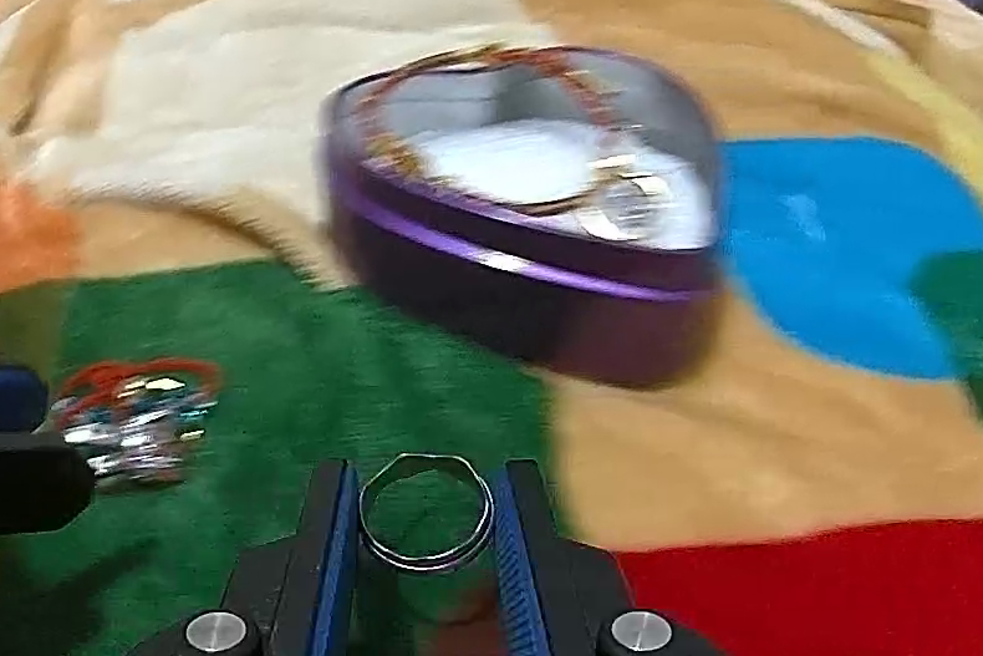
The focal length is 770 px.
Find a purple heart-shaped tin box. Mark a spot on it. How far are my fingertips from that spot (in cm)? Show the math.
Where the fingertips would meet: pixel (419, 509), depth ~ 12.9 cm
Purple heart-shaped tin box: pixel (526, 234), depth ~ 14.8 cm
Ahead = object depth - fingertip depth = 14.8 - 12.9 = 1.9 cm
Right of the fingertips ~ 2.1 cm
Down from the fingertips ~ -4.9 cm
Distance = sqrt(ahead**2 + right**2 + down**2) = sqrt(1.9**2 + 2.1**2 + (-4.9)**2) = 5.7 cm
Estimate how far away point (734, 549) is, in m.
0.125
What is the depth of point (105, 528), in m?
0.142
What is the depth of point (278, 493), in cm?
14.6
